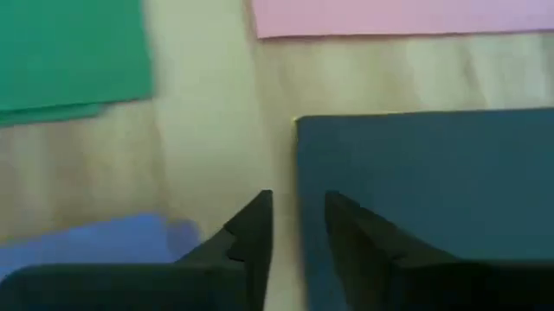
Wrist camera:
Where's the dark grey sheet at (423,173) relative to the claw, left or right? right
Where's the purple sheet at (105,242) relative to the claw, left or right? left
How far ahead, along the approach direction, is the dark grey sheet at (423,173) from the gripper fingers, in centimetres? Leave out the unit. 3.5
